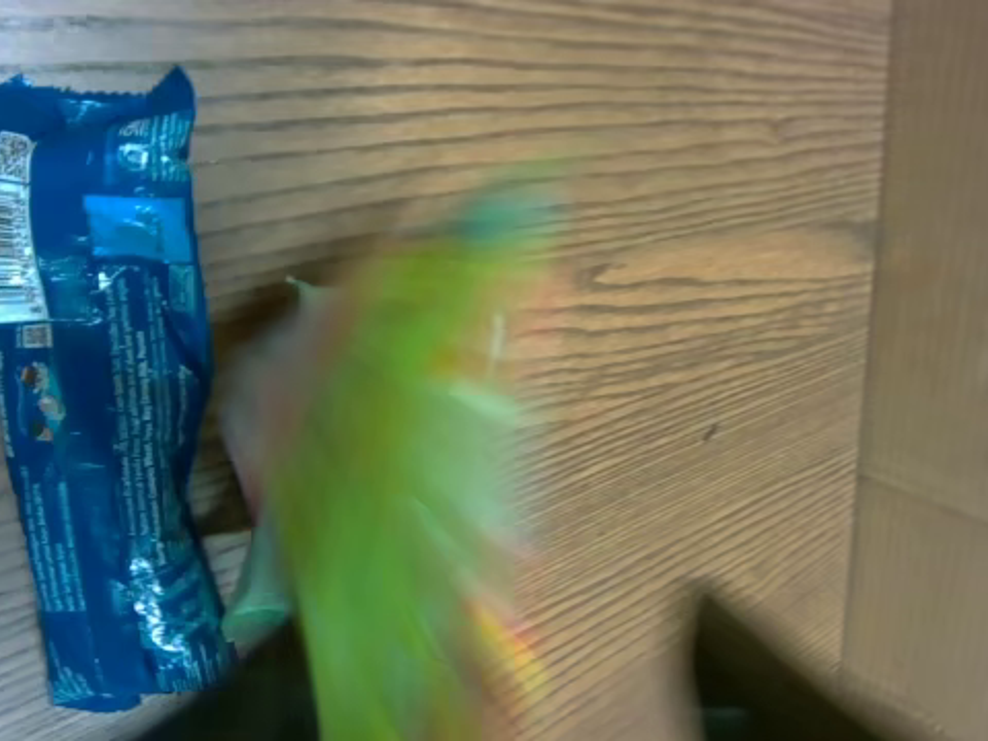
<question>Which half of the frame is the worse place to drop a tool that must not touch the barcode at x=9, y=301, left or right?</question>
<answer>Left.</answer>
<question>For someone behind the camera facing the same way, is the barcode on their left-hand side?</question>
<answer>Yes.</answer>
